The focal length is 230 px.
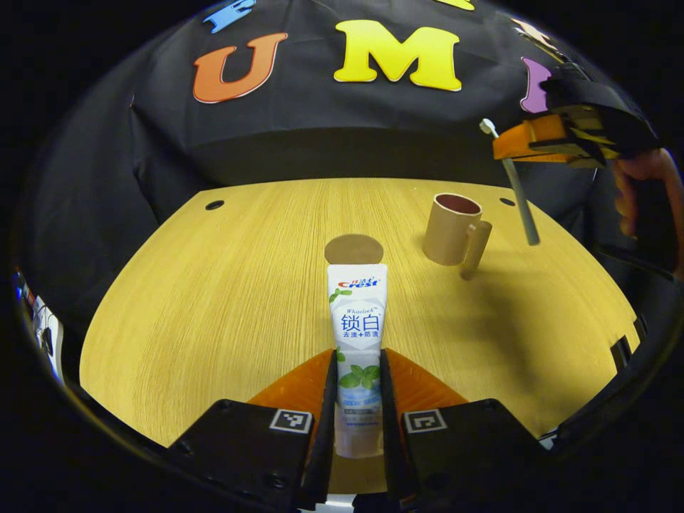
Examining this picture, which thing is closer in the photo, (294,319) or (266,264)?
(294,319)

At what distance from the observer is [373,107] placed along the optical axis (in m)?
0.46

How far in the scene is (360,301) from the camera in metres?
0.13

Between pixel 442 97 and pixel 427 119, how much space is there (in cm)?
9.1

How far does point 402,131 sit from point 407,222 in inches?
12.57

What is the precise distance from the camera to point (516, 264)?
1.002 ft

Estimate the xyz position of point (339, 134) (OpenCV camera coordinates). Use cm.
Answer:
(-1.4, -35.9, 51.4)

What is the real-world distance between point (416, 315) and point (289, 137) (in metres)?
0.56

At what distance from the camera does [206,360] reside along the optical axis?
201 mm

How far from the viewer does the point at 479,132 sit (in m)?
0.48

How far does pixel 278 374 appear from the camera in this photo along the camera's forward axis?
19.6cm

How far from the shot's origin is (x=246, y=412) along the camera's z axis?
0.06 meters

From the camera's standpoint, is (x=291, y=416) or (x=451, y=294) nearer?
(x=291, y=416)

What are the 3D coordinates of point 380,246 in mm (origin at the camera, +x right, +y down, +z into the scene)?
(61, -17, 353)

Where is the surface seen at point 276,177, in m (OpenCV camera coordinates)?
(-0.189, -0.252, 0.592)

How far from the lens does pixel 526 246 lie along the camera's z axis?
345 millimetres

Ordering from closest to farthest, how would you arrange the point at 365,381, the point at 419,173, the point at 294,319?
the point at 365,381 → the point at 294,319 → the point at 419,173

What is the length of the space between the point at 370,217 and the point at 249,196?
32.6 cm

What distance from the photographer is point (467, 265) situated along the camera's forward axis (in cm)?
27.9

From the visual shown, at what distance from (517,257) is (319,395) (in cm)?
40.5

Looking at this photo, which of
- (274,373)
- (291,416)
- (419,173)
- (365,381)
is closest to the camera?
(291,416)

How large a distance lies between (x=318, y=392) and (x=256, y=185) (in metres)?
0.63
